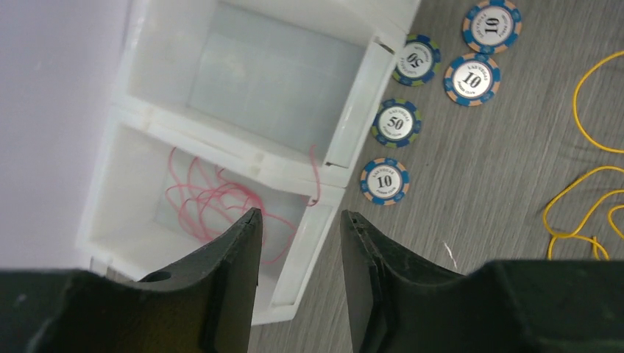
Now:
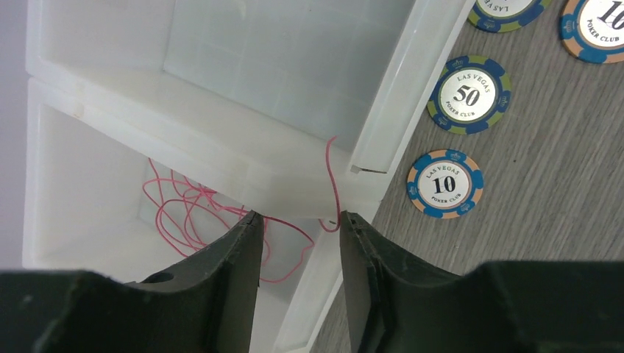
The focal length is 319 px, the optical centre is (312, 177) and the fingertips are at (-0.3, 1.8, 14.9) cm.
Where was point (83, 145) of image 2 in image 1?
[133, 155]
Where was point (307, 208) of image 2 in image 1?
[299, 185]
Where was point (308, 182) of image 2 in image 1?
[301, 169]
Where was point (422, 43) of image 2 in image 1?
[367, 88]
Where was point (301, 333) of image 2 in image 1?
[290, 292]
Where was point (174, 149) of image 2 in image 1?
[214, 149]
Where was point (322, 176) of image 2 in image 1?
[309, 166]
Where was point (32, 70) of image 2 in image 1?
[116, 100]
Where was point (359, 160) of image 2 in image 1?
[331, 158]
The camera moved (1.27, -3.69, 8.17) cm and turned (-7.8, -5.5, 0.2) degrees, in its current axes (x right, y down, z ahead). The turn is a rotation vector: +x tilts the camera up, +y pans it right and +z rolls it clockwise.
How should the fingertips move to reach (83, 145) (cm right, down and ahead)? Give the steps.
Match in image 1: (133, 155)
Lens distortion: small
Without the rotation = (133, 155) rotated by (7.8, 5.5, -0.2) degrees = (168, 113)
Shift in x = 168 − 83 = 85 px
Pixels from centre = 168 − 312 = -144 px
Depth = (focal length × move right − pixels from centre × move ahead) / shift = (319 × 1.27 − (-144) × 8.17) / 85 = (405.13 − (-1176.48)) / 85 = 1581.61 / 85 = 18.6 cm
Right of the camera ≈ -13.5 cm
Down from the camera ≈ -1.8 cm
From the fingertips = (right, down, depth) − fingertips = (-13.5, -1.8, 18.6) − (-0.3, 1.8, 14.9) = (-13.2, -3.6, 3.7) cm
Between the fingers? no
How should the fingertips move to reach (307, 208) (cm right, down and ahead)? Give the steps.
Match in image 1: (299, 185)
Lens distortion: small
Without the rotation = (299, 185) rotated by (7.8, 5.5, -0.2) degrees = (330, 141)
Shift in y = 141 − 208 = -67 px
Pixels from centre = 141 − 177 = -36 px
Depth = (focal length × move down − pixels from centre × move ahead) / shift = (319 × (-3.69) − (-36) × 8.17) / (-67) = (-1177.11 − (-294.12)) / (-67) = -882.99 / (-67) = 13.2 cm
Right of the camera = (x − centre x) × depth / focal length = (307 − 312) × 13.2 / 319 = -0.2 cm
Down from the camera = (y − centre y) × depth / focal length = (208 − 177) × 13.2 / 319 = 1.3 cm
From the fingertips = (right, down, depth) − fingertips = (-0.2, 1.3, 13.2) − (-0.3, 1.8, 14.9) = (0.1, -0.5, -1.7) cm
Between the fingers? maybe
